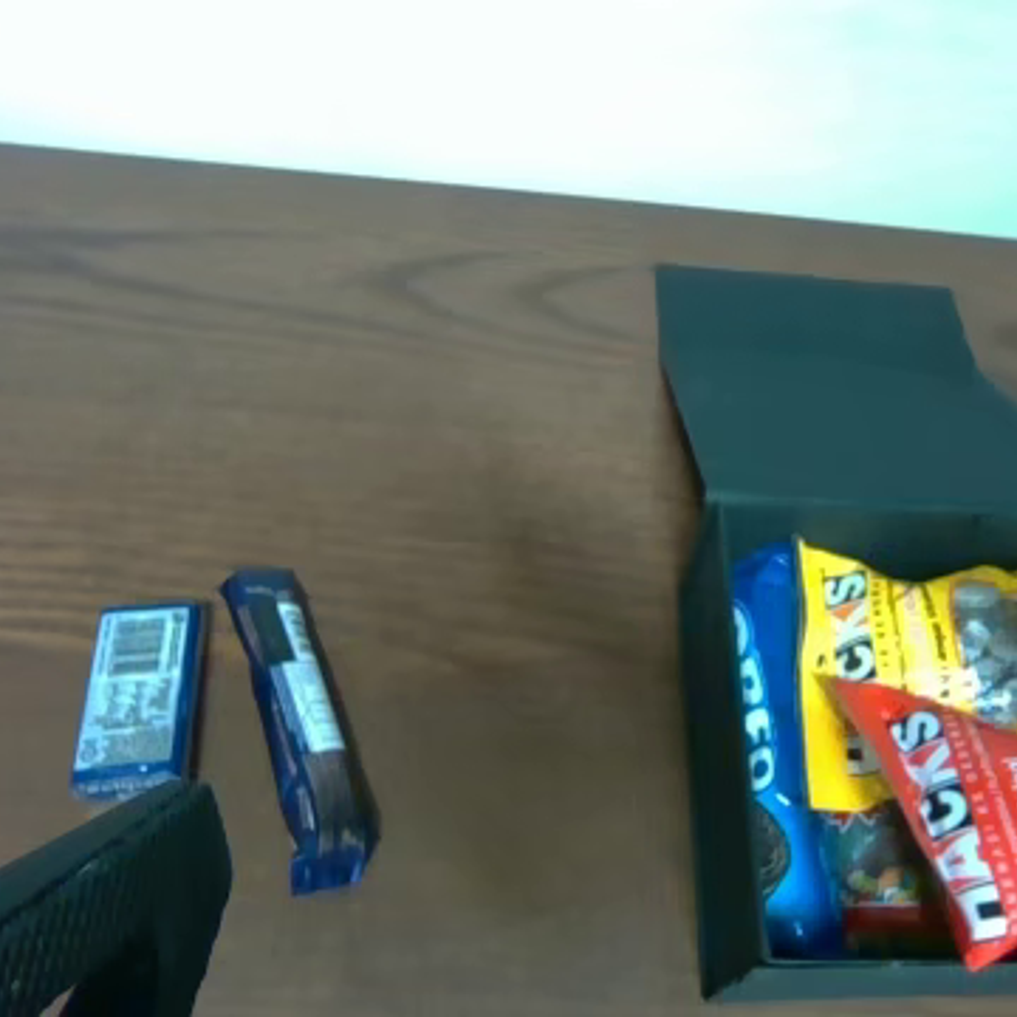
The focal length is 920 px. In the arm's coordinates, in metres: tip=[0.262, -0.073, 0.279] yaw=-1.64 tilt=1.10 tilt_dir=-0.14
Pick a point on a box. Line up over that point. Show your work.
Box: at (868, 450)
Where the gripper would land: below the image
Offset right in the image ≈ 0.145 m
Offset up in the image ≈ 0.261 m
Image right, in the arm's axes = (cos(yaw), sin(yaw)) = (cos(-1.64), sin(-1.64)) = (-0.069, -0.998)
Image up, in the arm's axes = (-sin(yaw), cos(yaw)) = (0.998, -0.069)
Move = offset right · image right + offset up · image up = 0.145 · (-0.069, -0.998) + 0.261 · (0.998, -0.069) = (0.250, -0.163) m
New position = tip + move = (0.262, -0.073) + (0.250, -0.163) = (0.512, -0.236) m
Length of the move = √(0.250² + (-0.163)²) = 0.298 m
Lined up to begin with (within 0.02 m)? 0.298 ≥ 0.02, so no
